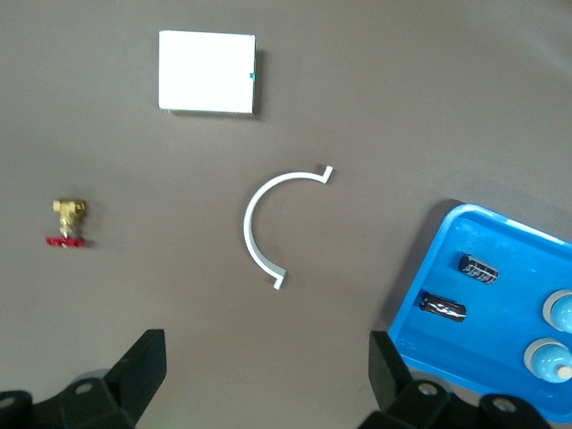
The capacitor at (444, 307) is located 43 cm from the end effector's fingertips.
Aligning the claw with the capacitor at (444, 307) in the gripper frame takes 24 cm to the right and 10 cm down.
